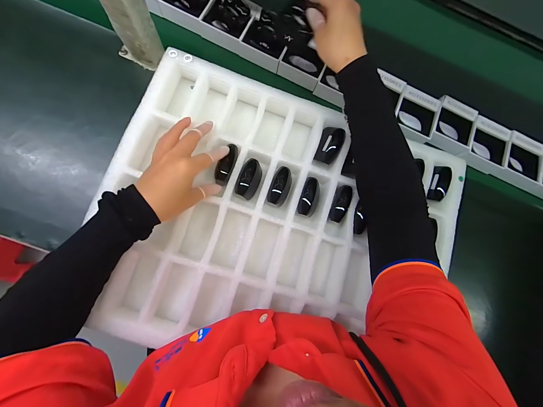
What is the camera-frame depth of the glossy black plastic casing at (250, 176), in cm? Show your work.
Edges: (257, 160), (242, 196)
True span parallel to the image plane: about 6.2 cm
Apparent span = sqrt((257 - 242)^2 + (196 - 160)^2) = 39 px
Focal length: about 230 px
Distance from the camera = focal length * true span / apparent span = 230 * 6.2 / 39 = 36.6 cm
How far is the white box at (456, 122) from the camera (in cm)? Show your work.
Edges: (460, 102), (447, 152)
True span parallel to the image plane: about 10.2 cm
Apparent span = sqrt((460 - 447)^2 + (152 - 102)^2) = 52 px
Distance from the camera = focal length * true span / apparent span = 230 * 10.2 / 52 = 45.1 cm
